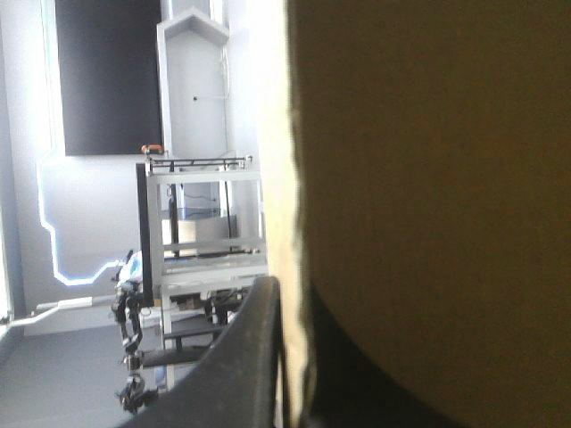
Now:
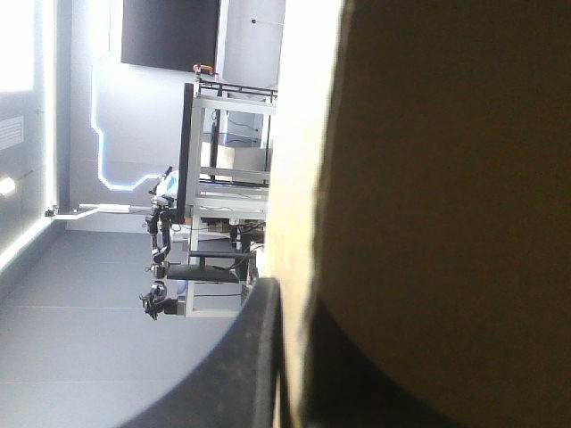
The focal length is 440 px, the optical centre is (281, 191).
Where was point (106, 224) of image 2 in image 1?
[68, 324]
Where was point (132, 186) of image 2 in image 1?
[92, 278]
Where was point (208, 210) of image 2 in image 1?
[177, 287]
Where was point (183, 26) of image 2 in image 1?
[126, 110]
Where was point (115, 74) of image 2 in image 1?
[61, 168]
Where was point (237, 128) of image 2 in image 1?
[195, 201]
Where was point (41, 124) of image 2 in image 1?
out of view
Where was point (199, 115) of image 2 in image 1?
[154, 193]
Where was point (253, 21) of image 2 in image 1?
[195, 99]
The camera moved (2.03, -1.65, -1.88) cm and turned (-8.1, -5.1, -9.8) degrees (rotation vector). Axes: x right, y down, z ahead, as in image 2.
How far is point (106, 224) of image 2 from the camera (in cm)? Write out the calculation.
In image 1: (68, 324)
Lens distortion: small
With the camera's turn undone = (68, 324) rotated by (8.1, 5.1, 9.8) degrees = (106, 223)
Parallax in y = 223 - 224 = -1 px, too small to triangulate
Depth by eye ≈ 459.1 cm
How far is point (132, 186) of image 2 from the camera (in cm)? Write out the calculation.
In image 1: (92, 278)
Lens distortion: small
With the camera's turn undone = (92, 278) rotated by (8.1, 5.1, 9.8) degrees = (133, 185)
Parallax in x = 133 - 132 = 1 px, too small to triangulate
Depth by eye ≈ 440.4 cm
